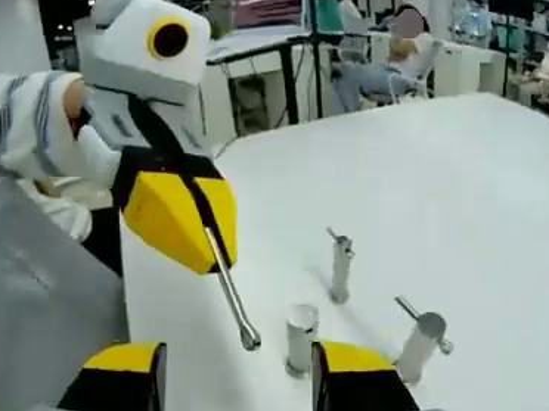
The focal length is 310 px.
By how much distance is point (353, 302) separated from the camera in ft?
0.840

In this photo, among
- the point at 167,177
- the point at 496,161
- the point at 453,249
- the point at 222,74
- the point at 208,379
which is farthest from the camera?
the point at 222,74

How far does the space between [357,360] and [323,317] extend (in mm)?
161

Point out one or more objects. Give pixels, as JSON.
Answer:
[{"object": "loose cotter pin", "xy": [229, 290]}]

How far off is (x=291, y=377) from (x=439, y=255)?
194 mm

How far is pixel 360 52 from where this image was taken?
2496 mm

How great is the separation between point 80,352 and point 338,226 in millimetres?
288

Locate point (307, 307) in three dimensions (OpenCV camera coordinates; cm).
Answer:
(2.1, 6.0, 18.0)

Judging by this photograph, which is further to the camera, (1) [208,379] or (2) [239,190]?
(2) [239,190]

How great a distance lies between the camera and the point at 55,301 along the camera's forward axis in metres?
0.206

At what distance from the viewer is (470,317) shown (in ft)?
0.730

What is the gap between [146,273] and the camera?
303 millimetres

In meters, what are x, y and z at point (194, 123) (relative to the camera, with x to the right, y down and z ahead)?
(-0.052, -0.055, 0.197)

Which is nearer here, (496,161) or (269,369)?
(269,369)

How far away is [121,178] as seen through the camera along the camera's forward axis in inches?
5.14

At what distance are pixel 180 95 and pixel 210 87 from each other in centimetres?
191.5

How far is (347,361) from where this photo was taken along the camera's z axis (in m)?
0.092

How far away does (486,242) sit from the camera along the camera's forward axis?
296mm
